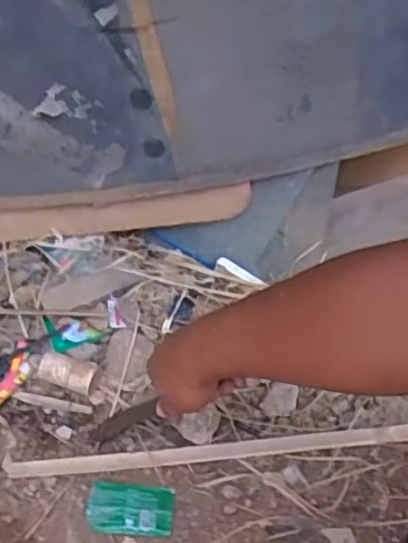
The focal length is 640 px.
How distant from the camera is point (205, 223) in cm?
87.6

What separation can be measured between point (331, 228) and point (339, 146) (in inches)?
4.96

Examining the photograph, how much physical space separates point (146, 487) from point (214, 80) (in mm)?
472

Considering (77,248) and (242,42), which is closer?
(242,42)

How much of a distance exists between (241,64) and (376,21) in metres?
0.145

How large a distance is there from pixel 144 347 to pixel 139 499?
0.206 meters

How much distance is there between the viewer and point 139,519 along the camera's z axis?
2.330 feet

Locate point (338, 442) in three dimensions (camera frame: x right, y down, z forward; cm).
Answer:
(16.4, 20.8, 75.8)

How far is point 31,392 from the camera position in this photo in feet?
2.685

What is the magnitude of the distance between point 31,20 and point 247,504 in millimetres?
590

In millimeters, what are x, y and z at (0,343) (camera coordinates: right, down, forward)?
(-272, 97, 848)

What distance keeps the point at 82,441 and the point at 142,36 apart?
0.475m

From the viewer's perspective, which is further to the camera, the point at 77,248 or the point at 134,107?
the point at 77,248

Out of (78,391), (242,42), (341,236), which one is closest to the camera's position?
(242,42)

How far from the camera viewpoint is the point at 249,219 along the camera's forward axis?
0.864 metres

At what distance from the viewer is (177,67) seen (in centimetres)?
72.5

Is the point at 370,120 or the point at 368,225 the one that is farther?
the point at 368,225

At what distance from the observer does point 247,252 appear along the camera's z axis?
35.27 inches

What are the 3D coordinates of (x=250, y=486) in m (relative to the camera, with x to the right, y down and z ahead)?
(0.056, 0.256, 0.735)

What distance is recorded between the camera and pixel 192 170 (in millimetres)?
811

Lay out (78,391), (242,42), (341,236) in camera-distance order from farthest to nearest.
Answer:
(341,236) > (78,391) > (242,42)

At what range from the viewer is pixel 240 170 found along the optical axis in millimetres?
810

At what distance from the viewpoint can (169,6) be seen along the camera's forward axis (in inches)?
26.77
